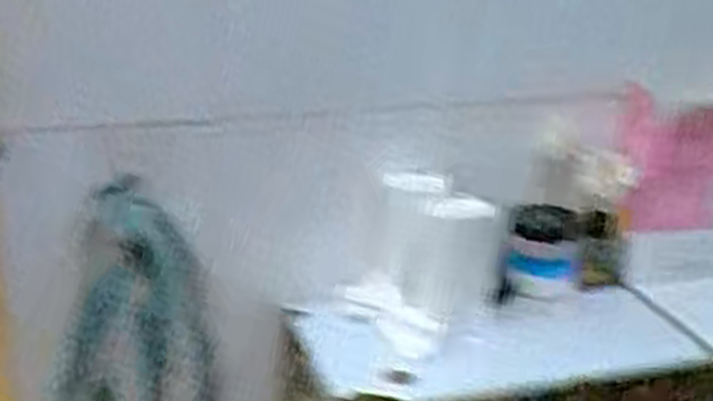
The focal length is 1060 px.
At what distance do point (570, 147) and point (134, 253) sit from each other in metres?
0.367

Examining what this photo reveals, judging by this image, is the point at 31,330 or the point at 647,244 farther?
the point at 647,244

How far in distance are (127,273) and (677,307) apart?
0.476 meters

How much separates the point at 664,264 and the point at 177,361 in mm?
428

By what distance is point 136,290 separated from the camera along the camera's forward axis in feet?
2.639

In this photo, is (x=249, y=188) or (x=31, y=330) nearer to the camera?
(x=31, y=330)

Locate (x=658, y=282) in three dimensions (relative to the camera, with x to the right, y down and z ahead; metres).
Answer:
(0.264, 0.072, 0.925)

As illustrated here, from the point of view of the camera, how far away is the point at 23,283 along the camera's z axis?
31.25 inches

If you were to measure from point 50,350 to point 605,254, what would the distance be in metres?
0.469

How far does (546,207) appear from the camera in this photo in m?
0.925

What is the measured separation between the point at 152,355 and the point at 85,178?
0.152m

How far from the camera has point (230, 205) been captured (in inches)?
35.64

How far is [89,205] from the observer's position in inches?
30.55

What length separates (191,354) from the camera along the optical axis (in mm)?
831

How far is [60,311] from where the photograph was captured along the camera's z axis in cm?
80.7

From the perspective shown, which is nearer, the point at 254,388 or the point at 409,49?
the point at 409,49

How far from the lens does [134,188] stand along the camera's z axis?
2.528 ft

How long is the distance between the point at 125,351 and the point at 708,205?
514mm

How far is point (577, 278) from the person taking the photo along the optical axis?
90.8 centimetres

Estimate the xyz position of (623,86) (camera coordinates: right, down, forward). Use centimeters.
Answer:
(23.5, -10.0, 93.8)

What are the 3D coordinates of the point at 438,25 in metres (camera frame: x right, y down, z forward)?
(0.057, -0.122, 0.749)
